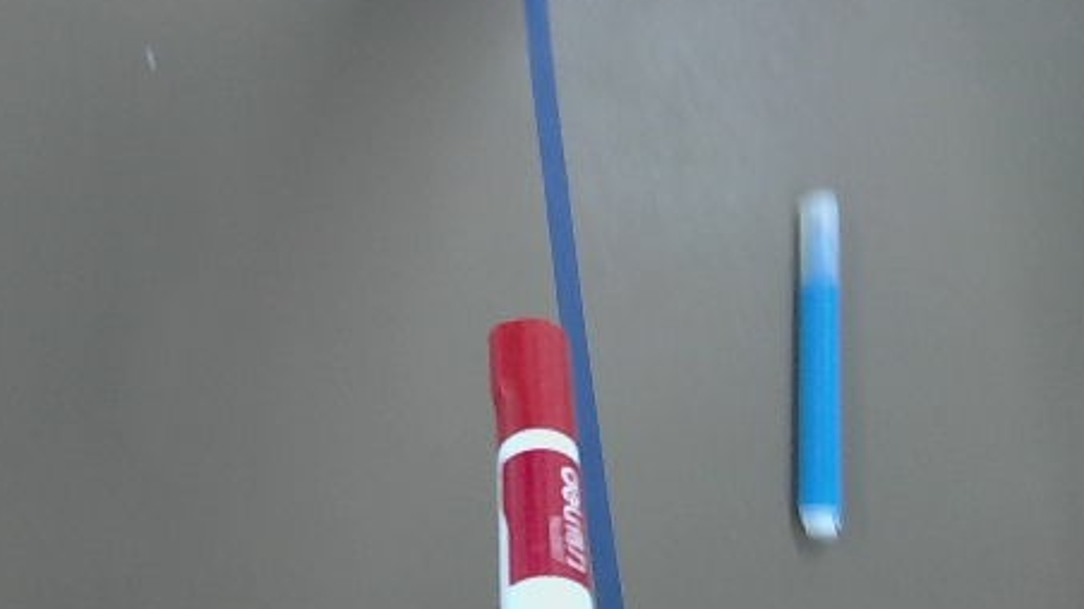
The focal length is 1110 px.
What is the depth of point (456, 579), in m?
0.42
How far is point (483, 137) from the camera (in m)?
0.45
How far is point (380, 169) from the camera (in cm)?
44.7
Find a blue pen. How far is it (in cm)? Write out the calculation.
Location: (818, 387)
Opposite edges: (820, 190), (820, 538)
Apparent size = 538 − 190 = 348 px
True size ≈ 14.3 cm
Depth = focal length × true size / apparent size = 1110 × 14.3 / 348 = 45.6 cm
